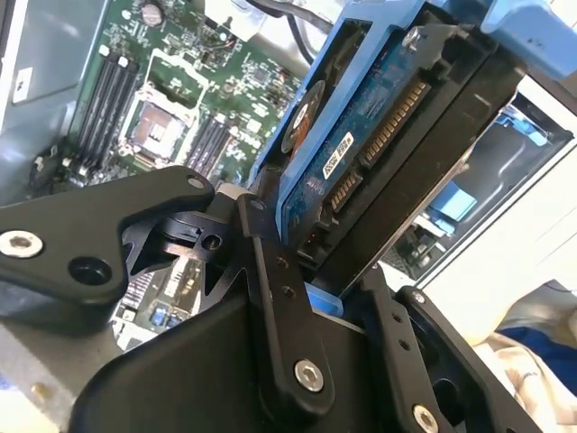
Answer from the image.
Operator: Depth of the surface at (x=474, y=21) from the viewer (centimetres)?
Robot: 8.7 centimetres
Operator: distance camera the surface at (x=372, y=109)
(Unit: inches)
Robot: 3.9 inches
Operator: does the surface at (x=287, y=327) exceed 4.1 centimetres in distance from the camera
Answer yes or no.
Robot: yes
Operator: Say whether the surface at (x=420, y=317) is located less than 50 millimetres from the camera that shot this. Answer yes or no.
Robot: no
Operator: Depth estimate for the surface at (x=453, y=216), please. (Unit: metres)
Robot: 0.335 metres
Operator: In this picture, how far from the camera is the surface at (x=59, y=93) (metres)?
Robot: 0.363 metres
